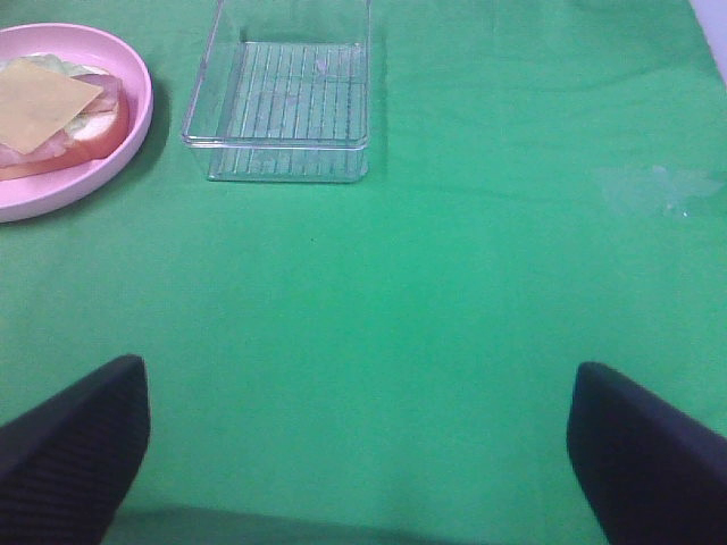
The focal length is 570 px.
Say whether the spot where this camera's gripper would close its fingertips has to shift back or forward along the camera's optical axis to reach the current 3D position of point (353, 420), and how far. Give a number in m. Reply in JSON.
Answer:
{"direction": "forward", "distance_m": 0.205}

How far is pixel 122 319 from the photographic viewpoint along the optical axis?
14.22 inches

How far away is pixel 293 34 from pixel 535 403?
1.290ft

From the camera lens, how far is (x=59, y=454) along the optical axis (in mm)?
86

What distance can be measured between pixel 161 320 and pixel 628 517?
1.030ft

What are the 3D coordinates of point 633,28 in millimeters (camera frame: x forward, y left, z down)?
(547, -257, -213)

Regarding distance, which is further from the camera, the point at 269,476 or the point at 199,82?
the point at 199,82

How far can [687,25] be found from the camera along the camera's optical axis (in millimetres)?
551

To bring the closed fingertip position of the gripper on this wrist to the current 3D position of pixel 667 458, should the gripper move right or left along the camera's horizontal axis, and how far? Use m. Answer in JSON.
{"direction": "right", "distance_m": 0.047}

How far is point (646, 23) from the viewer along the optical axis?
0.552 m

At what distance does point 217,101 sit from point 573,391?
353 mm

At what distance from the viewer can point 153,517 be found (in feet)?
0.973

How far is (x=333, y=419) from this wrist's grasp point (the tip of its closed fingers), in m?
0.216

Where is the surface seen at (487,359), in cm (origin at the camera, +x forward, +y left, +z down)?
(34.8, -7.6, 6.6)

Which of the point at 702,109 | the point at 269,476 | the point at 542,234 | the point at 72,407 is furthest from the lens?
the point at 702,109

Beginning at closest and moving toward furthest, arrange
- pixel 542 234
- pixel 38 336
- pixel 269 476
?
pixel 269 476, pixel 38 336, pixel 542 234

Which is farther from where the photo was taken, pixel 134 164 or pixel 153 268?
pixel 134 164

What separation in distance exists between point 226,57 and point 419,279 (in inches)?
11.25

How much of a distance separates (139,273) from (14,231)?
9.9 centimetres

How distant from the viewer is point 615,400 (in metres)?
0.103

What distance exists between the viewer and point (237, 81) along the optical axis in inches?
19.53

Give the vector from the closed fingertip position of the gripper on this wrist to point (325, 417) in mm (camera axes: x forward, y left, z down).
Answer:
(206, 22, 64)

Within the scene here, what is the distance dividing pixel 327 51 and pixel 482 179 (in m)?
0.199

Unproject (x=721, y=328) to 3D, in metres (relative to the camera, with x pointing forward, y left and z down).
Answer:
(0.362, -0.226, 0.048)

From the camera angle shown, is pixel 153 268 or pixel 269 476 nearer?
pixel 269 476

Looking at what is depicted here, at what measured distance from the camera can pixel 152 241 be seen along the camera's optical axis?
0.396 metres

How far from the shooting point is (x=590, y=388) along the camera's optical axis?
113mm
